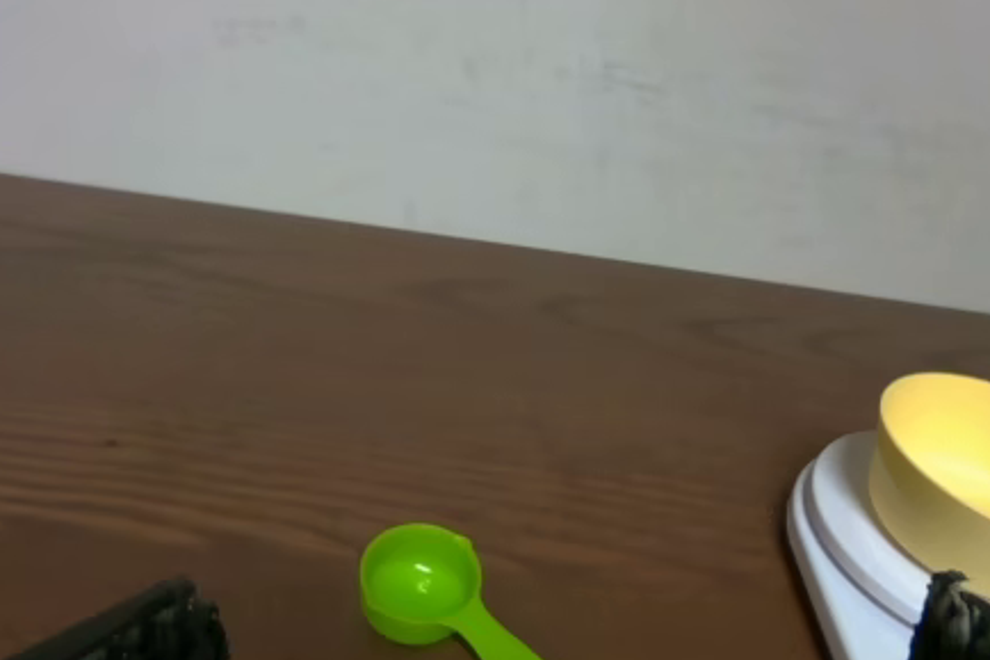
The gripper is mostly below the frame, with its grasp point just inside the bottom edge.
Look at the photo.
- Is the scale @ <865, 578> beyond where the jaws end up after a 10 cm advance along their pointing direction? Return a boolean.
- true
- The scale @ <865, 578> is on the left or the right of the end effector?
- right
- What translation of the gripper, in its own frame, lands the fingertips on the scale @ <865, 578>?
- right by 12.3 cm, down by 14.3 cm and forward by 17.0 cm
